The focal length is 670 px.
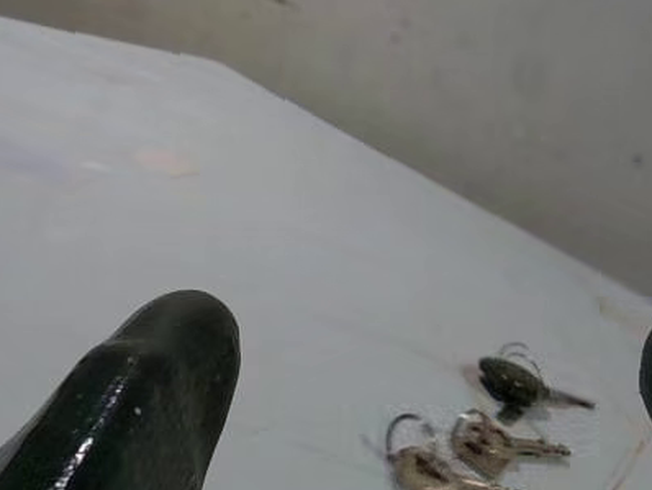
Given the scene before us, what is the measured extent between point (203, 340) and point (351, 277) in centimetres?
34.8

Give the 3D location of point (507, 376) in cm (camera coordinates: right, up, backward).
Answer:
(10.3, -7.5, -37.0)

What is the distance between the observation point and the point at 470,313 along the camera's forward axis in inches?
17.90

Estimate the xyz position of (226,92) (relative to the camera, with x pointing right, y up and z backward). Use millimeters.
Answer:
(-119, 185, -838)

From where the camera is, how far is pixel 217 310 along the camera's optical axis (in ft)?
0.33

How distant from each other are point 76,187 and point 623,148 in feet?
2.11

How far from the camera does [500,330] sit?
1.473 ft

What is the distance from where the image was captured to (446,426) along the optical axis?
311 millimetres

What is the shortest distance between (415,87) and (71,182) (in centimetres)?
52.1

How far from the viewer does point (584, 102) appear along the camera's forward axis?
2.618 feet

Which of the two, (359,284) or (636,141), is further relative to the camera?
(636,141)

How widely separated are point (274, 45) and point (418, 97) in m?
0.20

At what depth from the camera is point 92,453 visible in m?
0.06

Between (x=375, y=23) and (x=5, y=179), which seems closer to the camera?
(x=5, y=179)

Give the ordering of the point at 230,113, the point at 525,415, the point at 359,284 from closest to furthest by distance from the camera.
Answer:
the point at 525,415
the point at 359,284
the point at 230,113

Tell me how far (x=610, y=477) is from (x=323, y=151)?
0.54 metres

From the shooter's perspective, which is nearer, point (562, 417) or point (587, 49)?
point (562, 417)

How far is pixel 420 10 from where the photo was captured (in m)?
0.83

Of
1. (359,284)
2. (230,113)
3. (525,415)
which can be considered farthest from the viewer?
(230,113)

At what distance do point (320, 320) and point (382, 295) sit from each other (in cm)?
7.5

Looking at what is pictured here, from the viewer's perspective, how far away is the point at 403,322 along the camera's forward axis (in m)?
0.40

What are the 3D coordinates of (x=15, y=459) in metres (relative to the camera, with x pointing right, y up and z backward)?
(-0.028, -0.020, -0.063)

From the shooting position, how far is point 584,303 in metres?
0.70
